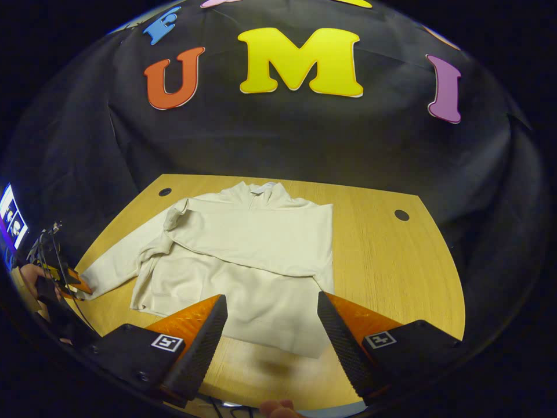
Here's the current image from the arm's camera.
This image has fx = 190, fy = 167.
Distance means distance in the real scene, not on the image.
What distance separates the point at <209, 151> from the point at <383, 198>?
66.7 centimetres.

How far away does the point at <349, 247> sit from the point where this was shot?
41.5 centimetres.

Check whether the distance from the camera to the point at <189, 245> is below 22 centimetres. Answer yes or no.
No.

